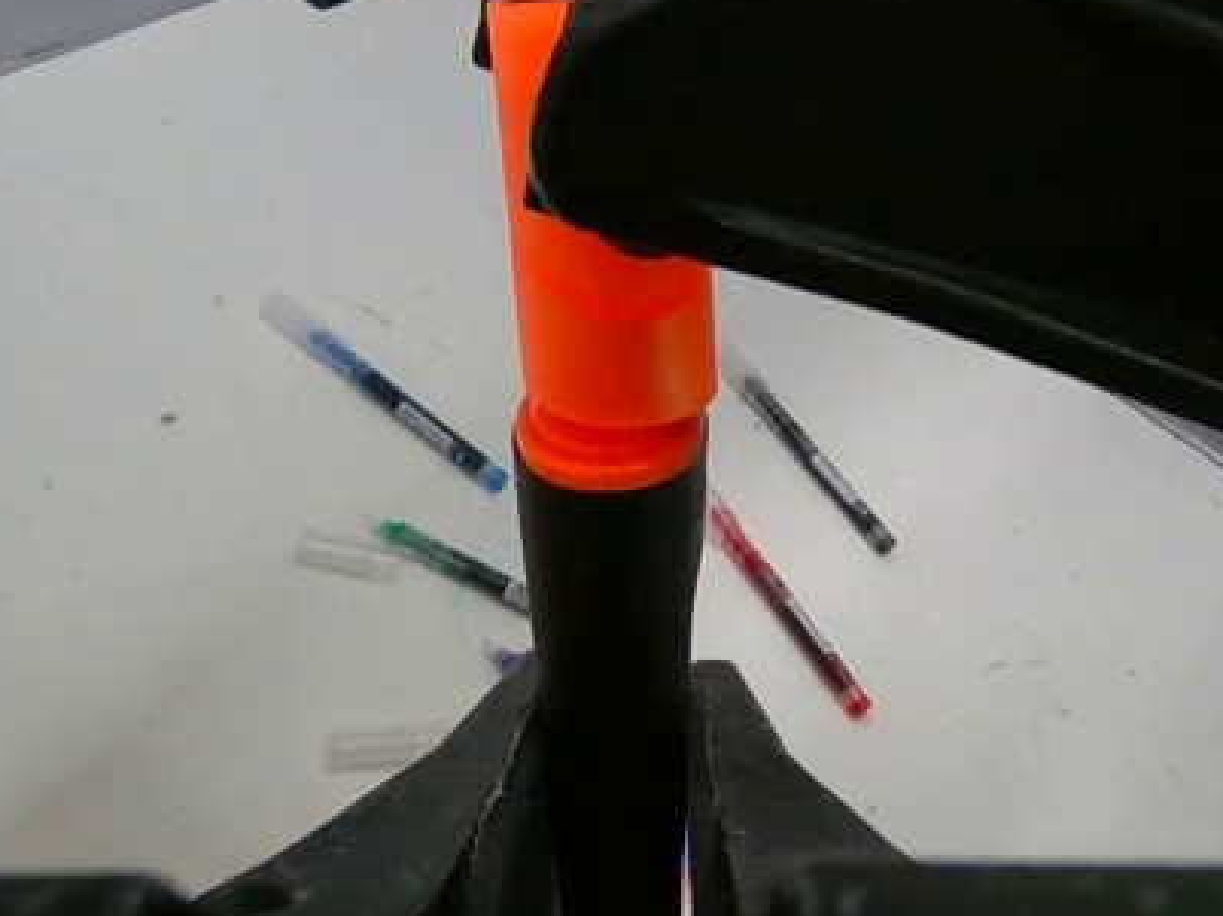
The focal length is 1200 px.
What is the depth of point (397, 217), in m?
0.606
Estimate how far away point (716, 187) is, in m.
0.080
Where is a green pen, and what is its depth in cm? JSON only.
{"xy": [397, 531], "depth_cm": 48.9}
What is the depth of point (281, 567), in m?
0.468
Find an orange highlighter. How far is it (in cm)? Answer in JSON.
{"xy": [619, 327], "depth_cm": 9.0}
